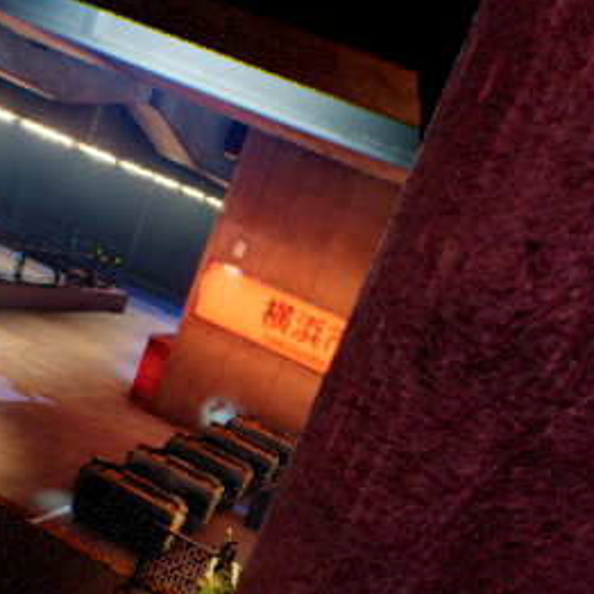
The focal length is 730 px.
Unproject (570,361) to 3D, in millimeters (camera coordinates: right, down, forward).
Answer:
(639, 160, 1706)

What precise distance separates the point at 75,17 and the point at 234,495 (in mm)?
9542

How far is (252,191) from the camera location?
67.0 ft

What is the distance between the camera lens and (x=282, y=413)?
19.9m

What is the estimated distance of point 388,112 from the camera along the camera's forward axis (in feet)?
25.9

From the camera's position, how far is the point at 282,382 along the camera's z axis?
19942 millimetres

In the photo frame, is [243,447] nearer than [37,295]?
Yes

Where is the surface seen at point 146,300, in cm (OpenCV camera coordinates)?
(-867, 49, 4244)

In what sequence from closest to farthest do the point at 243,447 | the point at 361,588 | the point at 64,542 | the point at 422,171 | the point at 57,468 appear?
the point at 361,588 < the point at 422,171 < the point at 64,542 < the point at 57,468 < the point at 243,447

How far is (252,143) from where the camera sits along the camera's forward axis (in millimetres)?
20467

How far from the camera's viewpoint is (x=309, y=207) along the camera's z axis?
19.9 m

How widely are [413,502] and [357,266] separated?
1778 cm

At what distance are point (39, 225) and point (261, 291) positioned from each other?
3532 cm

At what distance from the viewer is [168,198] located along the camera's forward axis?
163ft

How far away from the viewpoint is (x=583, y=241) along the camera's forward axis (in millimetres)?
1719

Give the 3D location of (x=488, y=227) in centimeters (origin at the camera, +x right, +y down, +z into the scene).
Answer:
(46, -15, 182)

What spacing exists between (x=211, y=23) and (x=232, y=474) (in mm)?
10393

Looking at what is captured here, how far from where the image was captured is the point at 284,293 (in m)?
19.8

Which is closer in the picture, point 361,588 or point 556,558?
point 556,558

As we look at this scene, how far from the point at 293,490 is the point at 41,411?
16946 millimetres

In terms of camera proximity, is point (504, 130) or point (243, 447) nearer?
point (504, 130)

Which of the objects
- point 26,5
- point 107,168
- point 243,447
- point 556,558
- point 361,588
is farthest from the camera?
point 107,168

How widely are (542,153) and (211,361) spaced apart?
1915cm
